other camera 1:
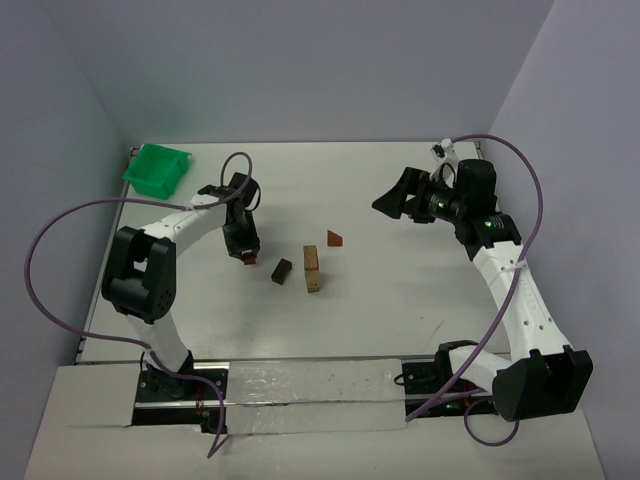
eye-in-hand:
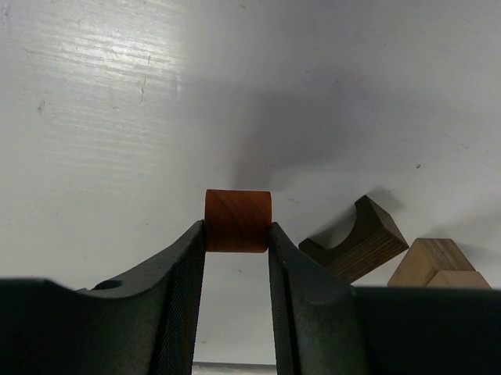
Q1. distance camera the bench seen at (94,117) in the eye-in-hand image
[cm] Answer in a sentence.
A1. The bench seen at (94,117) in the eye-in-hand image sits 15.2 centimeters from the camera.

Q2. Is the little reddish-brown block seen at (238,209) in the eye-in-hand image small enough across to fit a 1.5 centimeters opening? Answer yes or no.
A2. No

